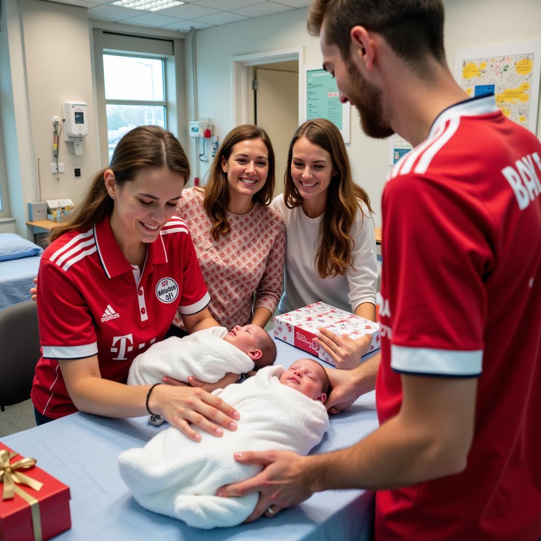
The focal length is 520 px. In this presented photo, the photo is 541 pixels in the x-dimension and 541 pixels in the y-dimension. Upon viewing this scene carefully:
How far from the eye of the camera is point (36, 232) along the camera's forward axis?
5066 millimetres

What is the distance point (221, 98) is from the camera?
5.87m

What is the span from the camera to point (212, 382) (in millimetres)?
1478

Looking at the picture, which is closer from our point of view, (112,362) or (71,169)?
(112,362)

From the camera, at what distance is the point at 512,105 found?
148 inches

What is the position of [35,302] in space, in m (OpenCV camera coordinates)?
(-0.90, 0.12, 1.97)

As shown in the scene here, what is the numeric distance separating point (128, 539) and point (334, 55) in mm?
962

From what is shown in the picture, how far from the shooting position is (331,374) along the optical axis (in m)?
1.48

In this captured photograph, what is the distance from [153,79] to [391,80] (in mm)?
6061

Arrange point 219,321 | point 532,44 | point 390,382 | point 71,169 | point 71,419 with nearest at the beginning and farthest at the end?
point 390,382 → point 71,419 → point 219,321 → point 532,44 → point 71,169

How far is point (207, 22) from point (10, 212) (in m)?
2.88

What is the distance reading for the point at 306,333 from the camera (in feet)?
5.95

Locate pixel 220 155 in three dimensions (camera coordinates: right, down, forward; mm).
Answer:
(-213, -490, 2197)

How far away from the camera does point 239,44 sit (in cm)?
557

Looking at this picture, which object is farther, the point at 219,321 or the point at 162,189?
the point at 219,321

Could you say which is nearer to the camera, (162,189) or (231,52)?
(162,189)

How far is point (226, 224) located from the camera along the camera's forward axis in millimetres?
2139

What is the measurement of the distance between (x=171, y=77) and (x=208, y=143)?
0.95m

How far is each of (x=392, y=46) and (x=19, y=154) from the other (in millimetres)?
4804

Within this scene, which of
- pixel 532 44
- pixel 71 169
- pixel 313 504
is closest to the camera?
pixel 313 504

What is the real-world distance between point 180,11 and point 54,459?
4.84m

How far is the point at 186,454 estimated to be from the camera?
3.42 feet

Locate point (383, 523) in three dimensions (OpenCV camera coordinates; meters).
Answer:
(0.22, 0.49, 1.00)
